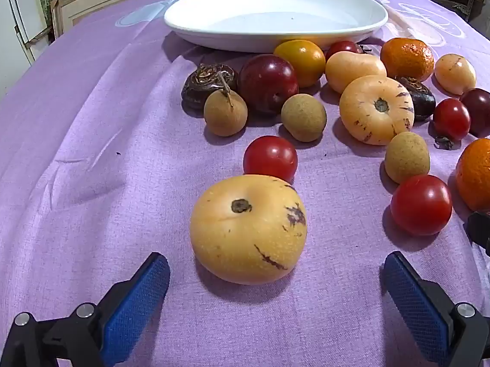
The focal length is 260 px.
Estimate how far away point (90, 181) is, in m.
0.138
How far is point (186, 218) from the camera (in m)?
0.126
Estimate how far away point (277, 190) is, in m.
0.094
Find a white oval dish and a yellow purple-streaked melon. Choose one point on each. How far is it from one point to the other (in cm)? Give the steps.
White oval dish: at (276, 16), depth ≈ 28.4 cm
Yellow purple-streaked melon: at (248, 229), depth ≈ 8.5 cm
Difference across the image ≈ 21.8 cm
Depth difference = 28.4 - 8.5 = 19.9 cm
Straight-line distance = √(difference across the image² + depth difference²) = √(21.8² + 19.9²) = 29.5 cm
